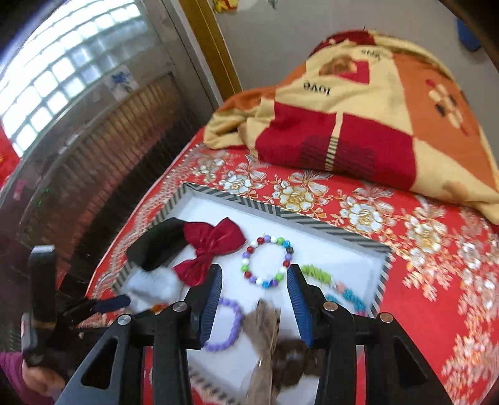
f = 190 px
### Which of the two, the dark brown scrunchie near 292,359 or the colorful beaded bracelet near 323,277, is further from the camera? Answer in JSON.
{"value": "colorful beaded bracelet"}

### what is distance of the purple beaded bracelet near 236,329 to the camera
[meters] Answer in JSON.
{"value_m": 0.196}

